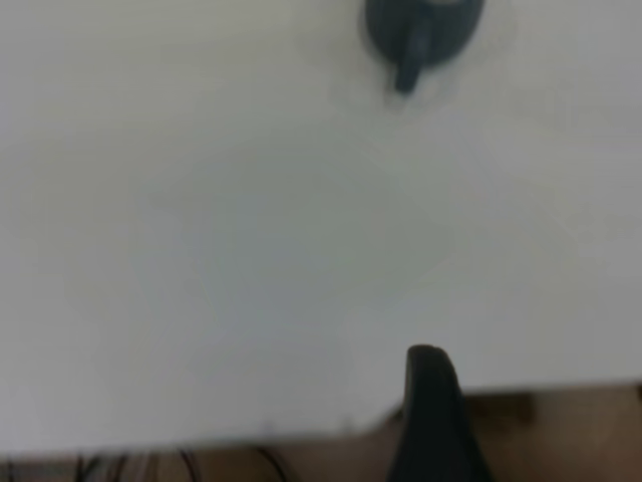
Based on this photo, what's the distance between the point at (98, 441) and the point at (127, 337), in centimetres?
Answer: around 7.2 centimeters
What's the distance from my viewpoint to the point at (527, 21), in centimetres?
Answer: around 53.6 centimeters
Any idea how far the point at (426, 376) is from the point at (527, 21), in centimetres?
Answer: around 50.2 centimeters
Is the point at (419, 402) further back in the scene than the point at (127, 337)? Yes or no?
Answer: no
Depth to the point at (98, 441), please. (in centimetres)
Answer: around 42.8 centimeters
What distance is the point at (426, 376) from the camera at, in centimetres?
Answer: around 11.1 centimeters
